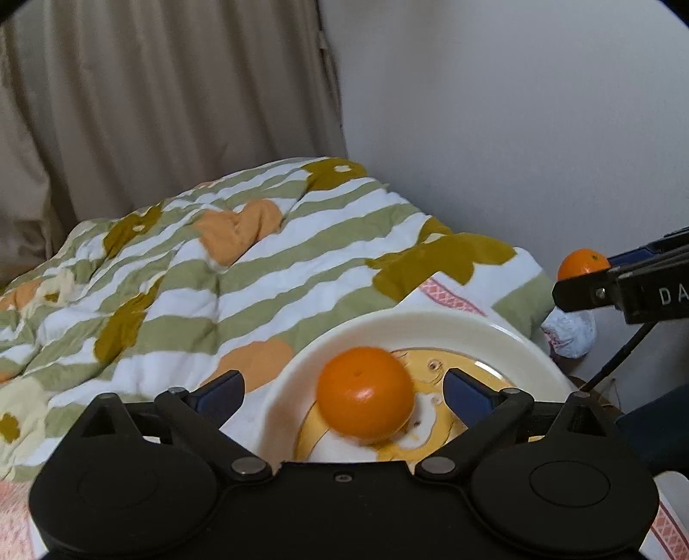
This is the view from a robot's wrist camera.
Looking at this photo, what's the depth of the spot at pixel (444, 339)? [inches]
The camera is 9.0 inches from the spot at pixel (444, 339).
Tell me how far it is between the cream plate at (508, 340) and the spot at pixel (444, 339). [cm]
That's roughly 4.8 centimetres.
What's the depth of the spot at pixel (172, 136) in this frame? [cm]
Close to 94.0 centimetres.
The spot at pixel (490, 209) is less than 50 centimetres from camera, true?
No
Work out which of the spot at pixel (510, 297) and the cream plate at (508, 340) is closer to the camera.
It looks like the cream plate at (508, 340) is nearer.
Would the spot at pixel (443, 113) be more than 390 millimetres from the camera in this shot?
Yes
